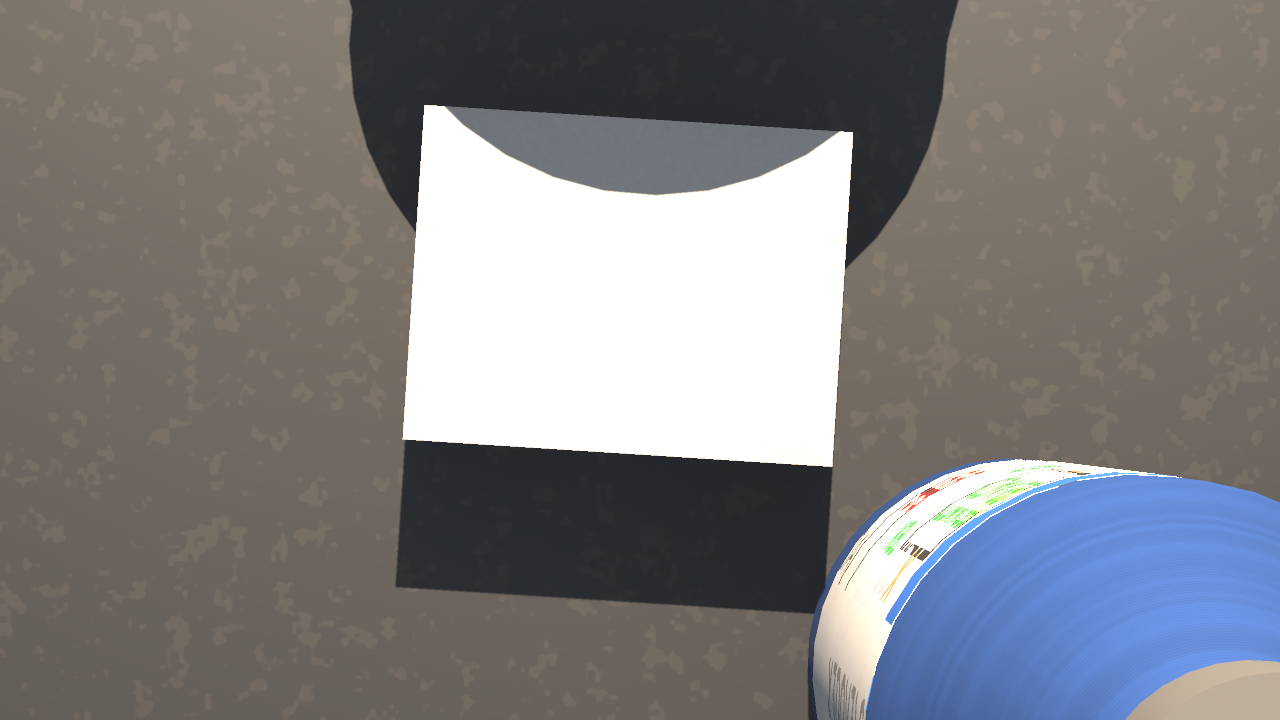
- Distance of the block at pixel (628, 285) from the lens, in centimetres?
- 43.0 cm, roughly.
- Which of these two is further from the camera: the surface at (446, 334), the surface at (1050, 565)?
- the surface at (446, 334)
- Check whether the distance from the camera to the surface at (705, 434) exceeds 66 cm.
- No
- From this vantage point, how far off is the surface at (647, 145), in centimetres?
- 43.0 cm, roughly.
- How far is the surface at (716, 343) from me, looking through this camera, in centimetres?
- It's about 42.9 cm away.
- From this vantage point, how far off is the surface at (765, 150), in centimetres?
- It's about 43.0 cm away.
